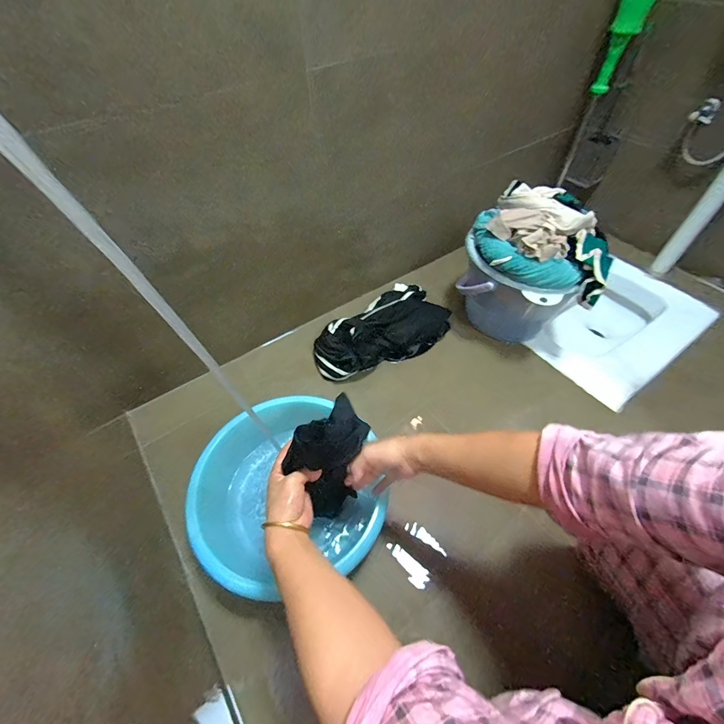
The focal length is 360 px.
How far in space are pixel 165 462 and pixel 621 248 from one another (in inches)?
60.77

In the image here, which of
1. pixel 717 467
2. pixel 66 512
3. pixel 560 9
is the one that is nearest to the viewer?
pixel 717 467

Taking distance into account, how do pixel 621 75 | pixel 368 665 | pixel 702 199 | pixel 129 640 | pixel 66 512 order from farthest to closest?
1. pixel 702 199
2. pixel 621 75
3. pixel 66 512
4. pixel 129 640
5. pixel 368 665

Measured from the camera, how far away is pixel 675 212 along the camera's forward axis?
1.07 meters

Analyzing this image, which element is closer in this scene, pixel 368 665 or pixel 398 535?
pixel 368 665

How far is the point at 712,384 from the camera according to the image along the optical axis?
93.5 cm

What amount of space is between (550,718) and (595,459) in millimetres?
203

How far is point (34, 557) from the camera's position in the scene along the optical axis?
1.613 feet

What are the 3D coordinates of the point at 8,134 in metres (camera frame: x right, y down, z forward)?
(-0.196, -0.127, 0.197)

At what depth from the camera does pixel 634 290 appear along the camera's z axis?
44.53 inches

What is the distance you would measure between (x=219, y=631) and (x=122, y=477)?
339 mm

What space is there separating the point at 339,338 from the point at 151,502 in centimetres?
53.6

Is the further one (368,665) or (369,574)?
(369,574)

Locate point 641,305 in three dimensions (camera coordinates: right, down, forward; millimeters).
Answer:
(881, -177, 1121)

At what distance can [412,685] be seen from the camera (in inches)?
10.49

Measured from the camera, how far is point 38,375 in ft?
2.18

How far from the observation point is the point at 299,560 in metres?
0.39

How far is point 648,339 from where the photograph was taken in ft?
3.58

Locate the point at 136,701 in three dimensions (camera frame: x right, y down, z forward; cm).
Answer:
(-27.2, 41.0, 42.9)

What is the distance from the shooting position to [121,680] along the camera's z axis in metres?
0.43

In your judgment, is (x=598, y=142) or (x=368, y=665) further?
(x=598, y=142)

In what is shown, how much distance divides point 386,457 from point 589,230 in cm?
63.2

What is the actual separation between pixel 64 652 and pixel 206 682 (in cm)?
20.9
